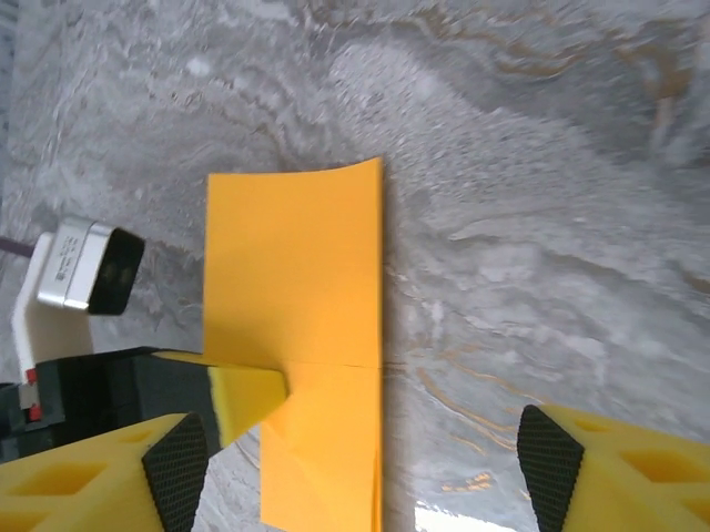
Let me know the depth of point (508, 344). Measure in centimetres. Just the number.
17.2
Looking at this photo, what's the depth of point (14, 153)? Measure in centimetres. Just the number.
55.5
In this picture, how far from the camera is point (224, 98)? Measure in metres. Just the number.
0.297
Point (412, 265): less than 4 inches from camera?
no
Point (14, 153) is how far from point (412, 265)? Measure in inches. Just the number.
23.8
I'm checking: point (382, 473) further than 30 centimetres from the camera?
no
